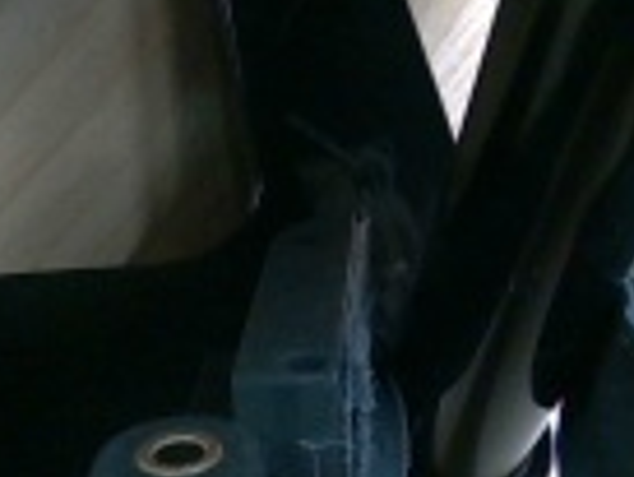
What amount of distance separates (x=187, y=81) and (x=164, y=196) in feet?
0.077

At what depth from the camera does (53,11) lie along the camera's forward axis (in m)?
0.167

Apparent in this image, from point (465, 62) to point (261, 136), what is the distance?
0.053 meters

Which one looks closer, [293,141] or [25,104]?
[293,141]

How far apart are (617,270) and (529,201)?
12 millimetres

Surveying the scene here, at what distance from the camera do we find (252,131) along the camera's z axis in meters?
0.132

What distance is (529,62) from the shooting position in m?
0.070

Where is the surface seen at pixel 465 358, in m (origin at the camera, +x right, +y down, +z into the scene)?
(0.013, 0.011, 0.090)

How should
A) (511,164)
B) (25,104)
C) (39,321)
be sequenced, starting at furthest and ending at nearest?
(25,104) → (39,321) → (511,164)

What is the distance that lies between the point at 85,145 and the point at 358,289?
2.71 inches

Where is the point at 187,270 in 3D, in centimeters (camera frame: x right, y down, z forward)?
(-1.5, 0.4, 11.8)

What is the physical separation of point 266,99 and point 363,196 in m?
0.023

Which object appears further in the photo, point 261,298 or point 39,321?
point 39,321

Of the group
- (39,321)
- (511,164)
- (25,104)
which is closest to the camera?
(511,164)

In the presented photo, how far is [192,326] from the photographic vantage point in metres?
0.111

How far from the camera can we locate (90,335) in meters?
0.110

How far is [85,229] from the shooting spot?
14.1 cm

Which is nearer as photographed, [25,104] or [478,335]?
[478,335]

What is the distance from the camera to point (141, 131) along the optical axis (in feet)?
0.503

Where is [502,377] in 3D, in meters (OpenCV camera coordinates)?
(0.017, 0.013, 0.090)

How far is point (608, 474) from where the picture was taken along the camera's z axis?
0.287ft

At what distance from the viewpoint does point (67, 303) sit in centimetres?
11.3

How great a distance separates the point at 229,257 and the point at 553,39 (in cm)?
6.2
